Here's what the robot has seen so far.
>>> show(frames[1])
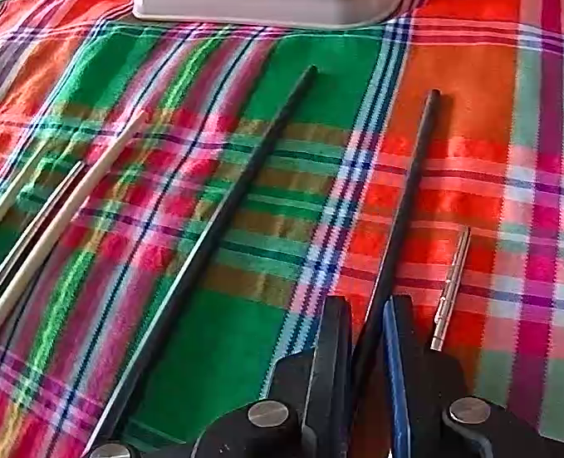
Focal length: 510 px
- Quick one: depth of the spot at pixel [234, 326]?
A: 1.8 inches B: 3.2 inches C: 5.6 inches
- C
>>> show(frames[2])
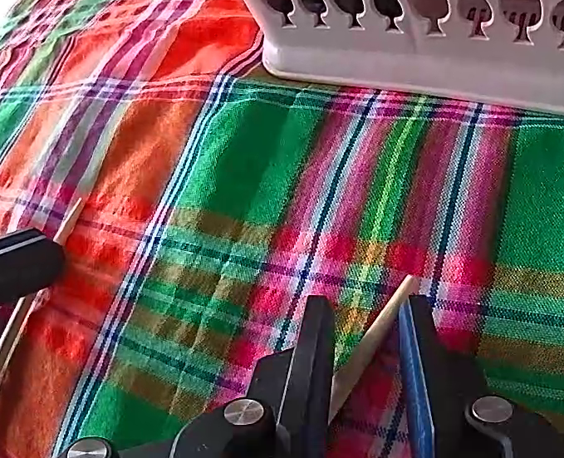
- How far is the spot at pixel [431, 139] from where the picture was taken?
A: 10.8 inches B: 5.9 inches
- B
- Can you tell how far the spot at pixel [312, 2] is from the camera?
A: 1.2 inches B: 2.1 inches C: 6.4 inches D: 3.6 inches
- C
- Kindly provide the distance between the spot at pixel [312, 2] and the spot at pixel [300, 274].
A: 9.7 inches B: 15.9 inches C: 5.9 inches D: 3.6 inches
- D
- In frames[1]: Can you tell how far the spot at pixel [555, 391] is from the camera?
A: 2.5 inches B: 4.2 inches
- B
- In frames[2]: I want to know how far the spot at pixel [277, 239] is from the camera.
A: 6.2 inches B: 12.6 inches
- A
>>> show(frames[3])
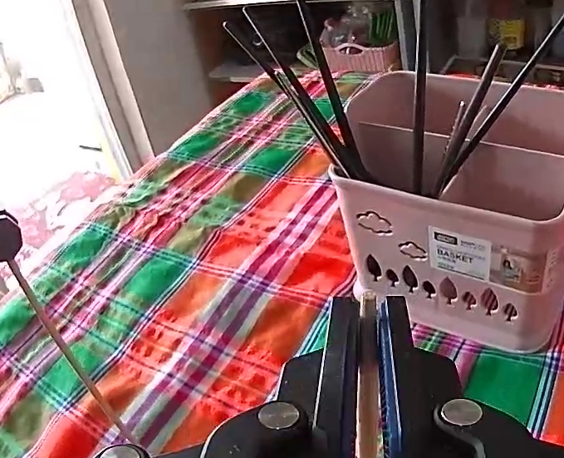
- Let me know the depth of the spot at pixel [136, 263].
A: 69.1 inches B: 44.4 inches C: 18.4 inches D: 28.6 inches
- C
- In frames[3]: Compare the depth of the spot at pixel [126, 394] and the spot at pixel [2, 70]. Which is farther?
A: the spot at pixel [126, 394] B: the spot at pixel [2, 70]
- B
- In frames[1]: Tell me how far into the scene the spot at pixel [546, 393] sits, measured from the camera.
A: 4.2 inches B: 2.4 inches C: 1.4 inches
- A
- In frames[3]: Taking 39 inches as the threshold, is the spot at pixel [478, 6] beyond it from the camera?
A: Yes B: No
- A
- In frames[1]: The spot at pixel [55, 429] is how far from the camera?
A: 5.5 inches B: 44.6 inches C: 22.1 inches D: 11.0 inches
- A
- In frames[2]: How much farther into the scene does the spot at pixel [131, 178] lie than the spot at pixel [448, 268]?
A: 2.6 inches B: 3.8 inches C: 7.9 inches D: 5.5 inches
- A
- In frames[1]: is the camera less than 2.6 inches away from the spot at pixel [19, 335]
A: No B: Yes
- A
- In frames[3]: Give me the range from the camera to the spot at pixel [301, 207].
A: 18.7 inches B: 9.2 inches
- A
